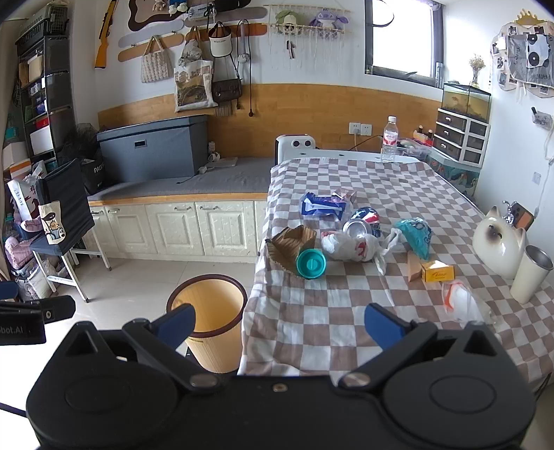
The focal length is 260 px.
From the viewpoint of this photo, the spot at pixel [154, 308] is 130.2 cm away.
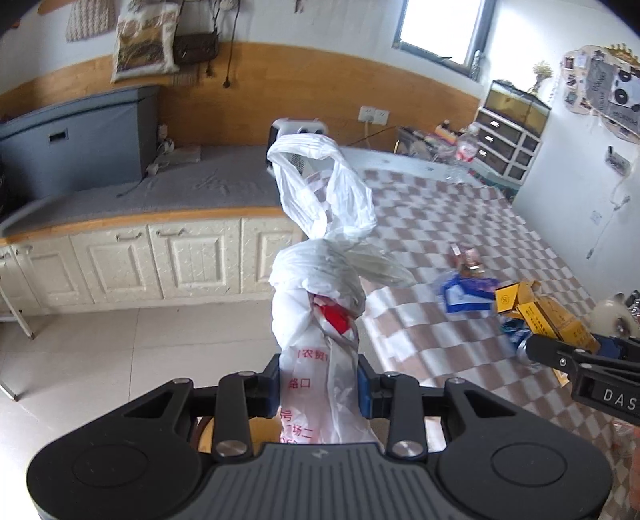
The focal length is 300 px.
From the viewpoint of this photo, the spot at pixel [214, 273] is 115.1 cm away.
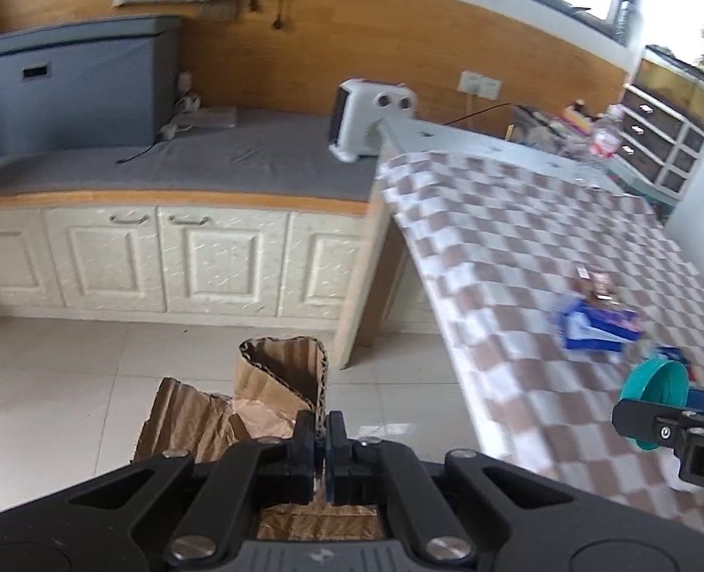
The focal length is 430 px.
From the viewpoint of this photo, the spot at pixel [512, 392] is 37.8 cm away.
